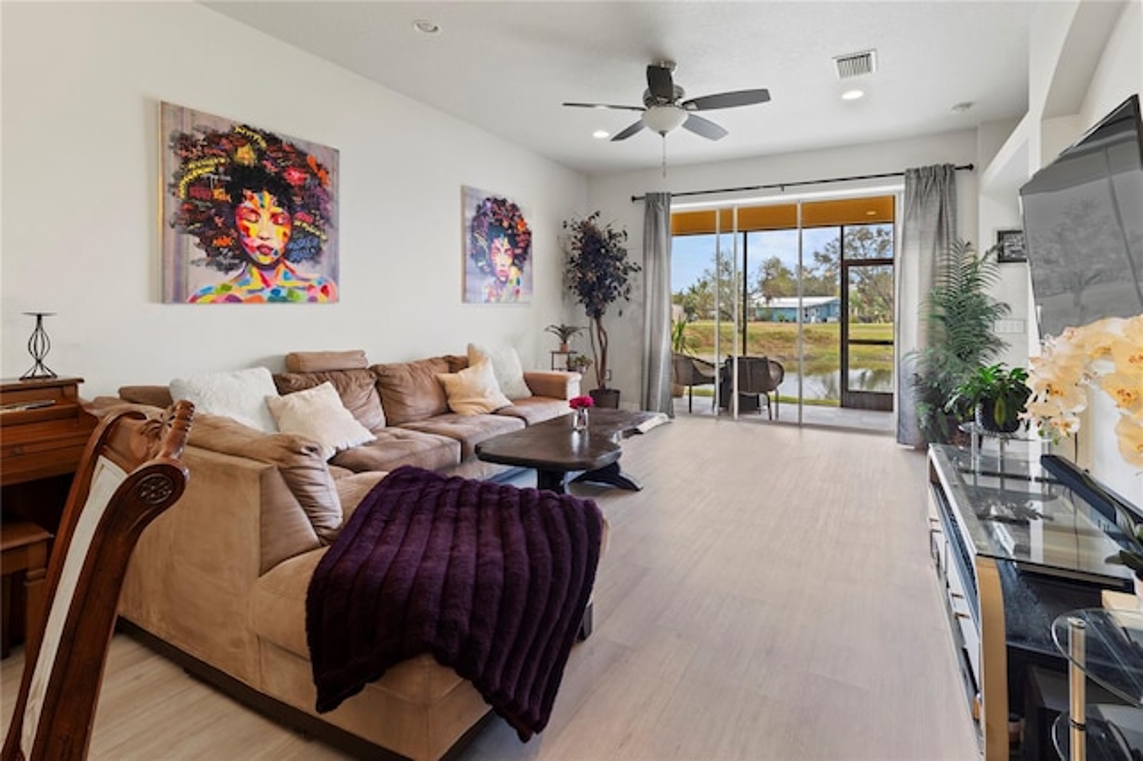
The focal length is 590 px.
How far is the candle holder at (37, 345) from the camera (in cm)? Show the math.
Edges: (35, 311), (38, 379)
Real span ≈ 30.4 cm
Apparent span = √((38 - 35)² + (379 - 311)²) = 68 px
Depth = focal length × real span / apparent span = 590 × 30.4 / 68 = 263.8 cm
